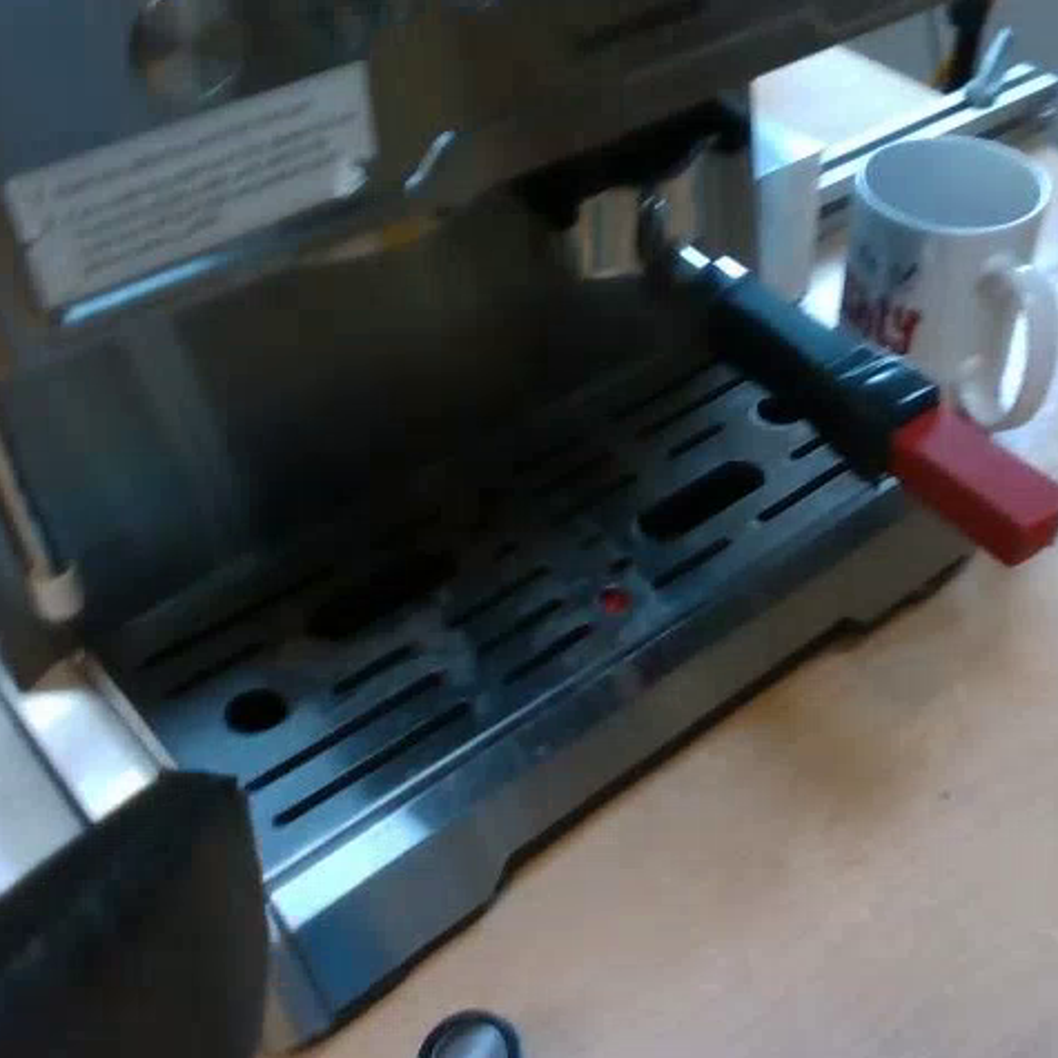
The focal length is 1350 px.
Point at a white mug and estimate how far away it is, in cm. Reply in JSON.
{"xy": [914, 246], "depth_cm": 55.0}
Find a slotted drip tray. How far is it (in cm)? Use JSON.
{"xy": [339, 680], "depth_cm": 41.9}
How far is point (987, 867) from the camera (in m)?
0.439
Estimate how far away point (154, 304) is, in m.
0.255
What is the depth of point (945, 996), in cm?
40.7
